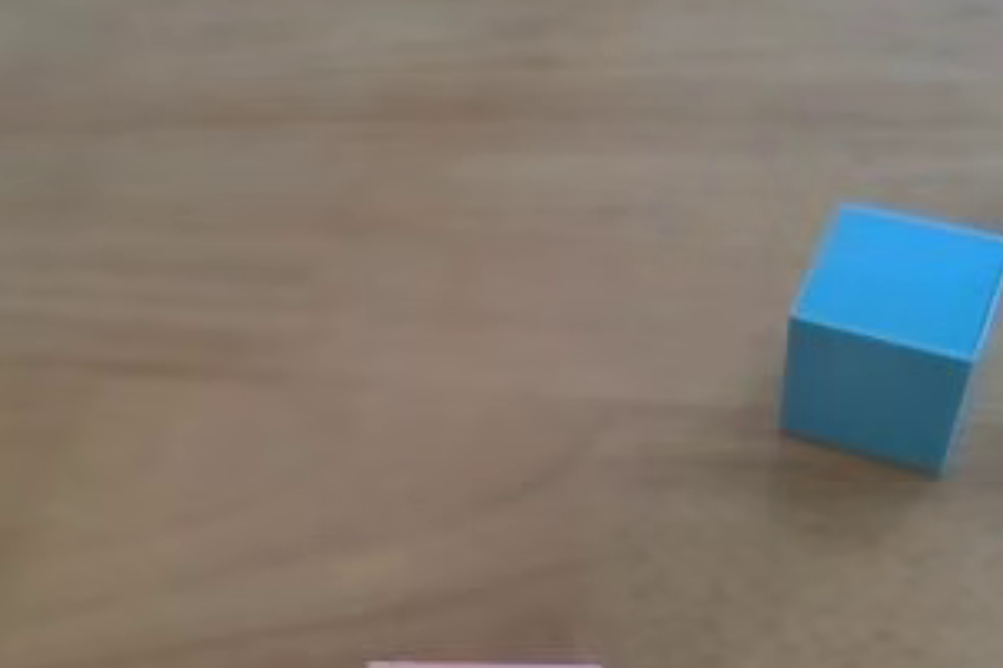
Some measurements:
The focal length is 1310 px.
Q1. Planning a pinch grasp on the light blue block near column 898, row 297: how wide is it?
Options: 2.9 centimeters | 5.8 centimeters | 23.1 centimeters | 11.6 centimeters
A1. 2.9 centimeters

